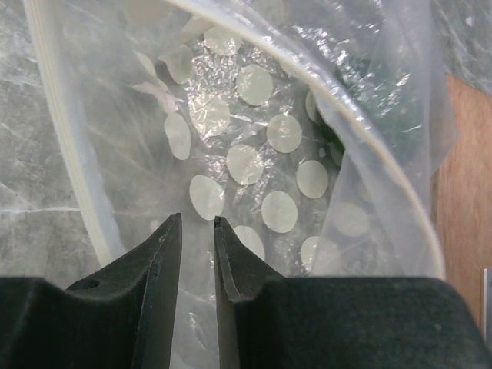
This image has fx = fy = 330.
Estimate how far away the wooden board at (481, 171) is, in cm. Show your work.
Physical size ≈ 20.3 cm
Endpoints: (481, 92), (481, 306)
Apparent size = 306 - 92 = 214 px
Depth = focal length × physical size / apparent size = 330 × 20.3 / 214 = 31.3 cm
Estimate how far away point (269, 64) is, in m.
0.252
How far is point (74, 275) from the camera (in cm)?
18.7
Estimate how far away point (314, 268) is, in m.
0.246
